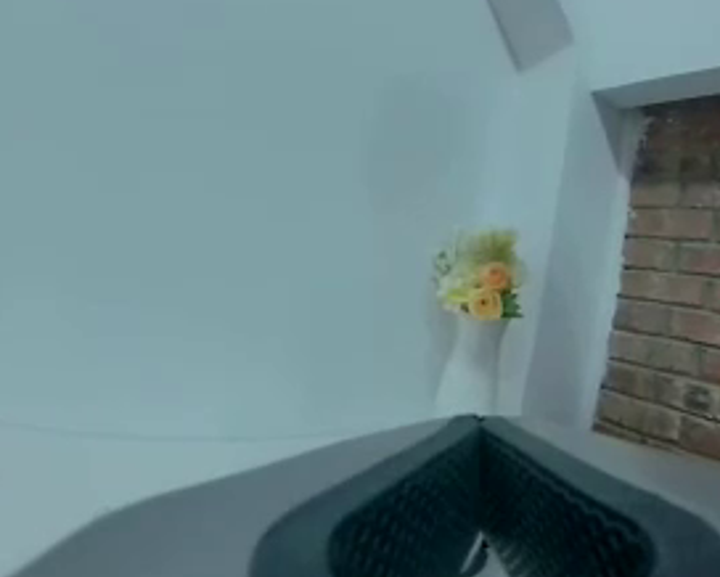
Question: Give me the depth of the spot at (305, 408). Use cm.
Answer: about 59.9 centimetres

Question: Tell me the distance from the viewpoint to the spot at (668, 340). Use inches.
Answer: about 20.6 inches

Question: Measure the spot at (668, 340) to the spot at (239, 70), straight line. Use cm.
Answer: about 75.5 centimetres

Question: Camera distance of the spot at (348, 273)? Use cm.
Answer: about 59.0 centimetres

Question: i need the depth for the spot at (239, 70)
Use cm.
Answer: about 47.8 centimetres

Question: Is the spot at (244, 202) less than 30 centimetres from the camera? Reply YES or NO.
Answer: NO

